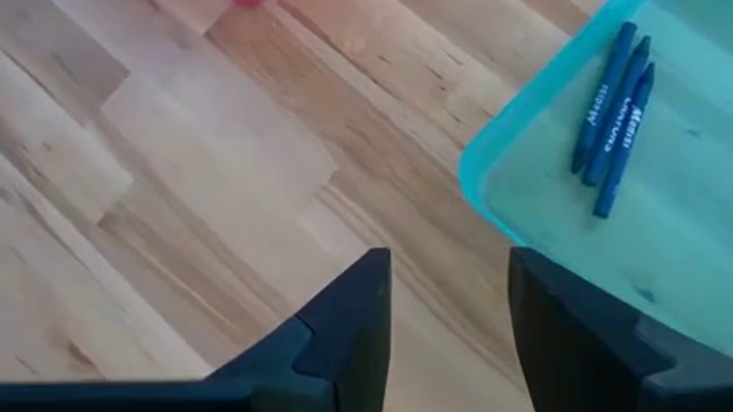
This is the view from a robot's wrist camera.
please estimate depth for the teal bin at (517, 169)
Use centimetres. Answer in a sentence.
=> Measured from the camera, the teal bin at (517, 169) is 28.4 cm away.
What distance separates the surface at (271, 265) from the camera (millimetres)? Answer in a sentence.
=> From where the picture was taken, the surface at (271, 265) is about 300 mm away.
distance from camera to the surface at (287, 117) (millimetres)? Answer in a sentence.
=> Along the camera's viewing axis, the surface at (287, 117) is 310 mm out.
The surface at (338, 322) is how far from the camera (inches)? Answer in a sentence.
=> Seen from the camera, the surface at (338, 322) lies at a depth of 2.9 in.
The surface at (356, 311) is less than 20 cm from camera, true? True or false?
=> true
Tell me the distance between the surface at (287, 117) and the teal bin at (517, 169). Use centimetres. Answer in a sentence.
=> A string stretched from the surface at (287, 117) to the teal bin at (517, 169) would measure 13.4 cm.
